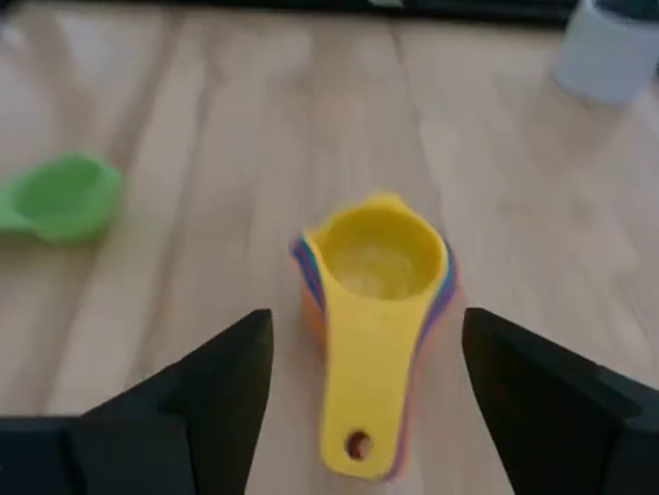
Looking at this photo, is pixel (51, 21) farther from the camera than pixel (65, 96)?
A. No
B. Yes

B. Yes

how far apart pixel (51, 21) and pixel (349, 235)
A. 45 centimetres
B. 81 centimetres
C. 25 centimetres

A. 45 centimetres

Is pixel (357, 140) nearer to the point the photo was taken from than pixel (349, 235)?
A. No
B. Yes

A. No

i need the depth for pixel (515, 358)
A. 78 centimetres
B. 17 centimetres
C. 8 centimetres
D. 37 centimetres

C. 8 centimetres

